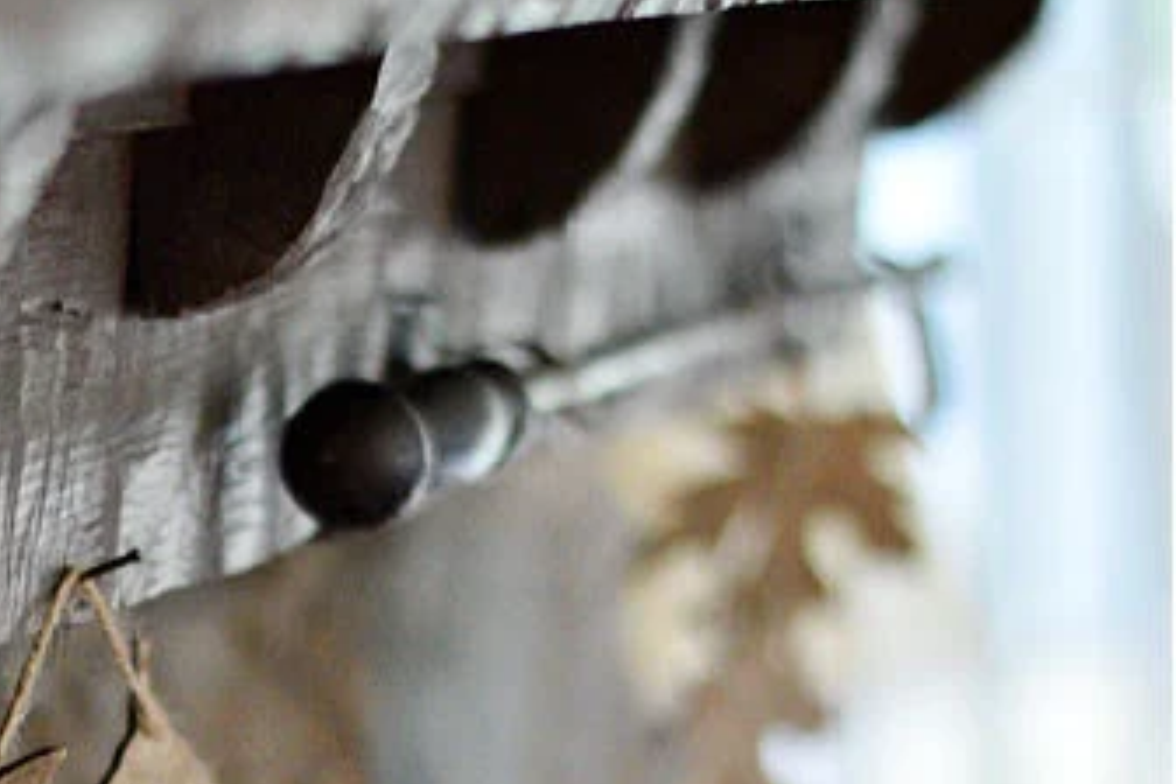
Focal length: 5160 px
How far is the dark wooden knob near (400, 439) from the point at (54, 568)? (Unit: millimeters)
75 millimeters.
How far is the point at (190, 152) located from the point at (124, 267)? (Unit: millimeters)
26 millimeters.
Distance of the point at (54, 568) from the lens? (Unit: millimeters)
869 millimeters.
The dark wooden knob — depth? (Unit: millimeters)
905 millimeters.
